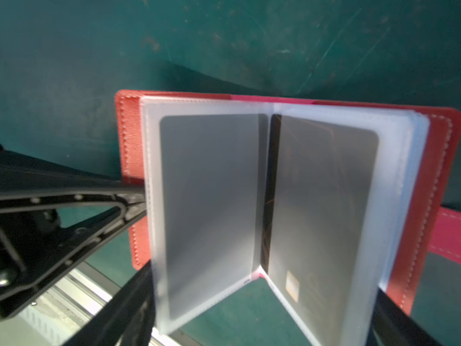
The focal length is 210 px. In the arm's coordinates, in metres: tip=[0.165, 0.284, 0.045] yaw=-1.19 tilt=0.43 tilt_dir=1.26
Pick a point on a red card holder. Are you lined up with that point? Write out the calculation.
Red card holder: at (447, 120)
Where the gripper would land: (252, 248)
Offset right in the image ≈ 0.077 m
Offset up in the image ≈ 0.066 m
Image right, in the arm's axes = (cos(yaw), sin(yaw)) = (cos(-1.19), sin(-1.19)) = (0.372, -0.928)
Image up, in the arm's axes = (-sin(yaw), cos(yaw)) = (0.928, 0.372)
Move = offset right × image right + offset up × image up = 0.077 × (0.372, -0.928) + 0.066 × (0.928, 0.372) = (0.090, -0.047) m
New position = tip + move = (0.165, 0.284) + (0.090, -0.047) = (0.255, 0.237) m
Distance to move = √(0.090² + (-0.047)²) = 0.102 m
Lined up (within 0.02 m)? 0.102 ≥ 0.02, so no
